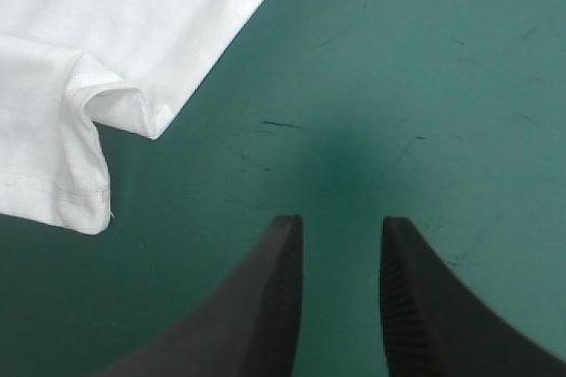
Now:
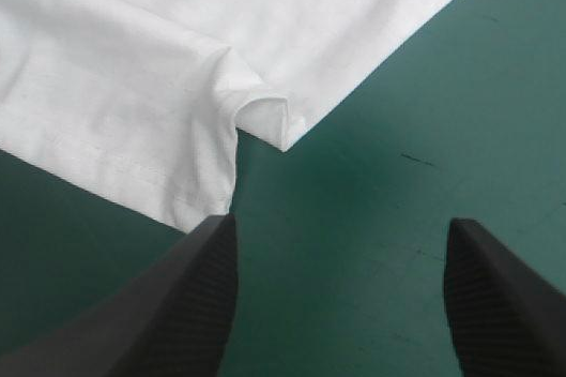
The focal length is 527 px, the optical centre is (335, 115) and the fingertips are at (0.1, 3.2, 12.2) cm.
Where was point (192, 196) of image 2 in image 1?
[71, 194]
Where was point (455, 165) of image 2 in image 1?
[314, 122]
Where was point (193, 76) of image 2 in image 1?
[55, 85]
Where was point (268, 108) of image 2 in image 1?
[126, 101]
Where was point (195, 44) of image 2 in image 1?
[50, 55]
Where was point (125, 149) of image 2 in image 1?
[10, 164]
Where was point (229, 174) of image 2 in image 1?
[99, 166]
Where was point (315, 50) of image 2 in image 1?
[167, 43]
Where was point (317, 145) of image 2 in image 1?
[187, 128]
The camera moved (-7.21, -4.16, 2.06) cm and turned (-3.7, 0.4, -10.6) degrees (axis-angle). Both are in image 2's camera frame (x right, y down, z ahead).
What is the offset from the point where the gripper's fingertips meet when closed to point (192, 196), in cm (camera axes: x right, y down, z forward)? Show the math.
Same point in image 1: (71, 194)
Lens distortion: small
With the camera's turn undone = (71, 194) rotated by (3.7, -0.4, 10.6) degrees = (61, 110)
Parallax in x = 61 - 192 = -131 px
Pixels from centre = 61 - 335 = -274 px
Depth = (focal length * move right - pixels from centre * move ahead) / parallax = (527 * (-7.21) - (-274) * 2.06) / (-131) = (-3799.67 - (-564.44)) / (-131) = -3235.23 / (-131) = 24.7 cm
Right of the camera = (x - centre x) * depth / focal length = (192 - 335) * 24.7 / 527 = -6.7 cm
Down from the camera = (y - centre y) * depth / focal length = (196 - 115) * 24.7 / 527 = 3.8 cm
From the fingertips = (right, down, depth) - fingertips = (-6.7, 3.8, 24.7) - (0.1, 3.2, 12.2) = (-6.8, 0.6, 12.5) cm
Between the fingers? no
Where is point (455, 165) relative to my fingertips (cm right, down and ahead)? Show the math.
Same point in image 1: (314, 122)
Lens distortion: small
With the camera's turn undone = (314, 122) rotated by (3.7, -0.4, 10.6) degrees = (313, 84)
Parallax in x = 313 - 455 = -142 px
Pixels from centre = 313 - 335 = -22 px
Depth = (focal length * move right - pixels from centre * move ahead) / parallax = (527 * (-7.21) - (-22) * 2.06) / (-142) = (-3799.67 - (-45.32)) / (-142) = -3754.35 / (-142) = 26.4 cm
Right of the camera = (x - centre x) * depth / focal length = (455 - 335) * 26.4 / 527 = 6.0 cm
Down from the camera = (y - centre y) * depth / focal length = (165 - 115) * 26.4 / 527 = 2.5 cm
From the fingertips = (right, down, depth) - fingertips = (6.0, 2.5, 26.4) - (0.1, 3.2, 12.2) = (5.9, -0.7, 14.2) cm
Between the fingers? no
